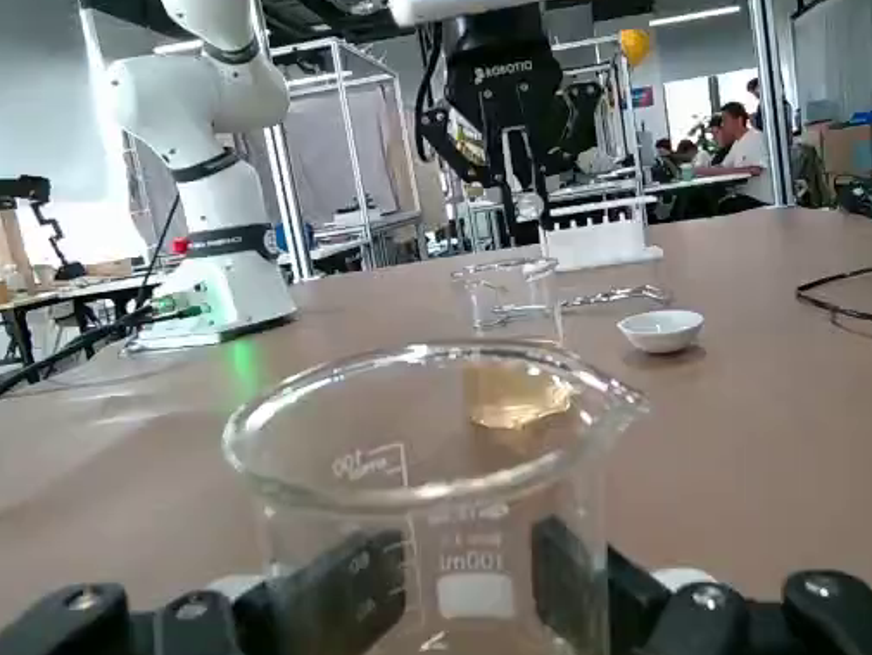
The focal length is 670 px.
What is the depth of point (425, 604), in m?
0.094
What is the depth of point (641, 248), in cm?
107.3
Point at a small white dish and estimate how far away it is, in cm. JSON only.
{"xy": [658, 330], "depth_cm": 55.0}
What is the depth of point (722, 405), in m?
0.416
